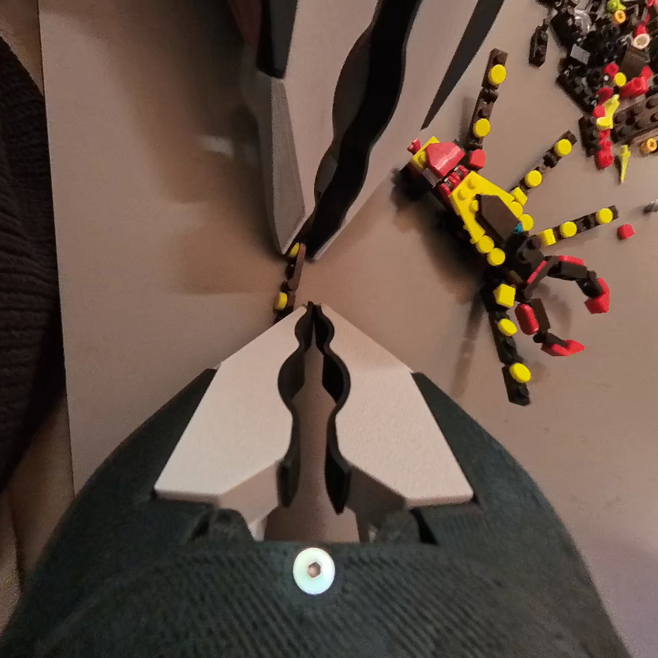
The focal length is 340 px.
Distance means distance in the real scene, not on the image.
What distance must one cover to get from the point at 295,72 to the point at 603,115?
0.209 meters

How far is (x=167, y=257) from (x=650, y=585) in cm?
31.9

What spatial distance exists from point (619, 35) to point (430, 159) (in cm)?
17.5

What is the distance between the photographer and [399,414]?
8.2cm

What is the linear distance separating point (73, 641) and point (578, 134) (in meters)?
0.288

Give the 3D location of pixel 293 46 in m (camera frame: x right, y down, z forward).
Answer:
(-0.010, -0.075, 0.092)

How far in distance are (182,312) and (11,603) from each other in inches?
5.85

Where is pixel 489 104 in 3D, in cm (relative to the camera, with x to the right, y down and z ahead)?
(7.8, -11.2, 17.6)

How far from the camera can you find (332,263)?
0.161 m

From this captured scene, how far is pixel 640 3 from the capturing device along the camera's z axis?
0.716 feet

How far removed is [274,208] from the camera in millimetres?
129

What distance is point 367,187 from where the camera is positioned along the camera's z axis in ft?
0.443

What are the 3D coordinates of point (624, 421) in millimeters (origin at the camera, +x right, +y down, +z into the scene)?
(171, 54, 205)

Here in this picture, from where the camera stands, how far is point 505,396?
0.184m

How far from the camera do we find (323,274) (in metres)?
0.160

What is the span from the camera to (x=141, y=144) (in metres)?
0.141

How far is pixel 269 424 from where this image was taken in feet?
0.253
